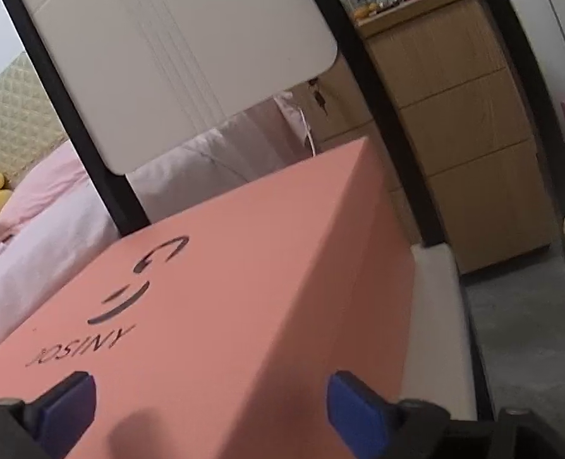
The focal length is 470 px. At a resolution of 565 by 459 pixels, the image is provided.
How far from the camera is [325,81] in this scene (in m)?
0.838

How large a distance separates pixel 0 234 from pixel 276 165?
70.6 centimetres

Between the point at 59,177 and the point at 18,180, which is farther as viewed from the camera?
the point at 18,180

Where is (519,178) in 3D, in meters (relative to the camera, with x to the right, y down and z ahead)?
(0.482, -0.109, 0.869)

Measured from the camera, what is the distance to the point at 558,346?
742 millimetres

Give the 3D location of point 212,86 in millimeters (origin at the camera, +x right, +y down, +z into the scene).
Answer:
(-65, -141, 447)

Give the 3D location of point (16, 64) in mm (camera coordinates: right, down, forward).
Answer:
(-861, -577, 1332)

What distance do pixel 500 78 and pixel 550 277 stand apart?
0.424m

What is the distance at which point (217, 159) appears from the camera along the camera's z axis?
0.787 m

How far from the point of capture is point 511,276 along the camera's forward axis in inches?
37.92

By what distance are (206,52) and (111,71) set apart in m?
0.118

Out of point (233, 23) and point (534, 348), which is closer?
point (233, 23)

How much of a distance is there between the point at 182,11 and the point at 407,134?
0.800 ft

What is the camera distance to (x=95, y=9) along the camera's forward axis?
44.7 cm

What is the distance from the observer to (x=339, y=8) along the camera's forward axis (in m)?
0.378

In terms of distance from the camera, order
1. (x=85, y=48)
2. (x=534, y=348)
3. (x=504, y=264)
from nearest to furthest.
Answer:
(x=85, y=48) → (x=534, y=348) → (x=504, y=264)

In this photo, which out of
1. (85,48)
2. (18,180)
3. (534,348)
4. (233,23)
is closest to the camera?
(233,23)

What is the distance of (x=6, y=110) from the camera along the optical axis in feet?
4.614

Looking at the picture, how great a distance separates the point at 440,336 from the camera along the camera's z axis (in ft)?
1.054

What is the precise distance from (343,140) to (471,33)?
0.328 meters

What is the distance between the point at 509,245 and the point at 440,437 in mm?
974

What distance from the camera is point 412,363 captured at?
30.3 centimetres

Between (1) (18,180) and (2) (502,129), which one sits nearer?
(2) (502,129)
